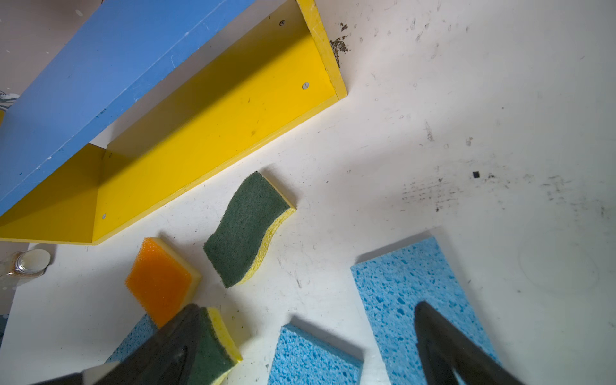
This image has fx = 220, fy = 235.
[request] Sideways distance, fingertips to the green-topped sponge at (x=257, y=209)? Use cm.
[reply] 5.3cm left
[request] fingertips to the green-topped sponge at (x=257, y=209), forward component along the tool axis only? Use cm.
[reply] 14.7cm
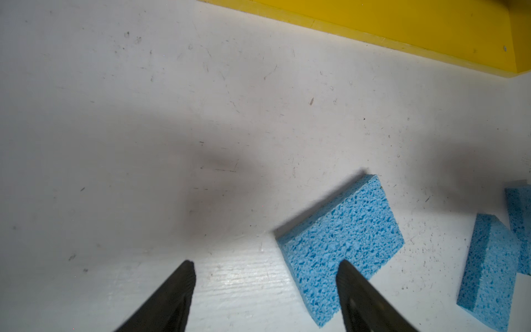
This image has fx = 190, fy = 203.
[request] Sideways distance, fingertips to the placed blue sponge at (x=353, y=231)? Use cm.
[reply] 8.5cm right
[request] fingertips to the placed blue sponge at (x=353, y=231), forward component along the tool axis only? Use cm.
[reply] 6.8cm
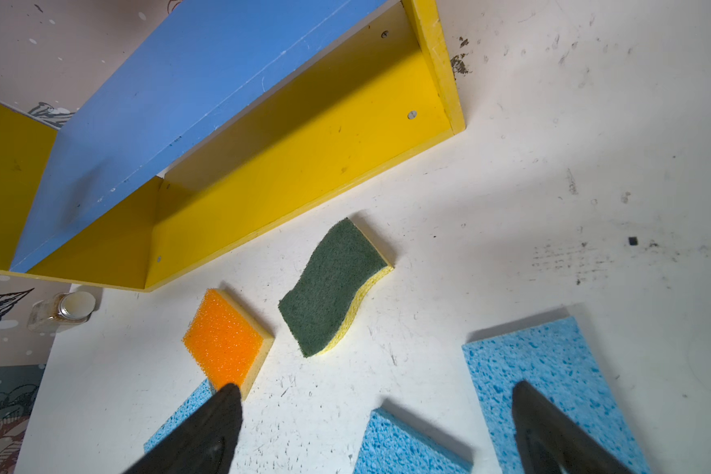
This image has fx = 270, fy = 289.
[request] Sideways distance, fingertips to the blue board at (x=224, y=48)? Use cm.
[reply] 11.3cm left
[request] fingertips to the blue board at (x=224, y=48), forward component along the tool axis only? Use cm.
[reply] 18.6cm
